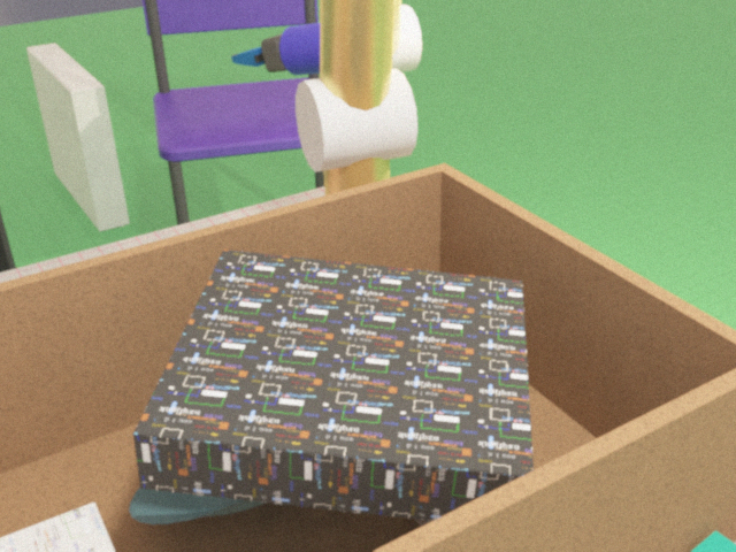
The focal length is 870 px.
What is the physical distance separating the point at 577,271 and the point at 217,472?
34.0 cm

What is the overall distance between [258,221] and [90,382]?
0.198 metres

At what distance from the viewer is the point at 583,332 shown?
72.9 cm

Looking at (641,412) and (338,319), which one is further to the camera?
(641,412)

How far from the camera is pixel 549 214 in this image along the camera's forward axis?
8.467ft

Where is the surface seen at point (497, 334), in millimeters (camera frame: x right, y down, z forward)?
(96, 43, 637)

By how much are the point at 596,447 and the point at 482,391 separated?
10.1cm

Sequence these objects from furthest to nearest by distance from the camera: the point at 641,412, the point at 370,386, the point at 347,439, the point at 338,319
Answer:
the point at 641,412 → the point at 338,319 → the point at 370,386 → the point at 347,439

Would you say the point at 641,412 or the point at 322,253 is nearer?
the point at 641,412

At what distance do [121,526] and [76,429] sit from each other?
115mm

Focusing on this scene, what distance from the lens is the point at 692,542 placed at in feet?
2.009

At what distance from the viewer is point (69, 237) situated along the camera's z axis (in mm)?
2526

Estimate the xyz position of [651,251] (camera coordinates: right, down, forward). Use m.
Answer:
(0.788, -0.069, 2.372)

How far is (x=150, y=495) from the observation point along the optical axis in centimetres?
68.9

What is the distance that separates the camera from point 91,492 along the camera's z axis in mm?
720

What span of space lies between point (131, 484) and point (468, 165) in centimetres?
231.7

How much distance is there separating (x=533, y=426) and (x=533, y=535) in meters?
0.286

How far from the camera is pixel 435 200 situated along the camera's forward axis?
2.834 feet

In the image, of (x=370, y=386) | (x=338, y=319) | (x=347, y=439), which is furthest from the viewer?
(x=338, y=319)

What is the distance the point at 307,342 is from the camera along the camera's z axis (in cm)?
61.8

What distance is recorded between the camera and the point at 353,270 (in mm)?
699

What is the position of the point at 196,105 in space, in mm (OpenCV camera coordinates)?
(-414, -412, 2109)
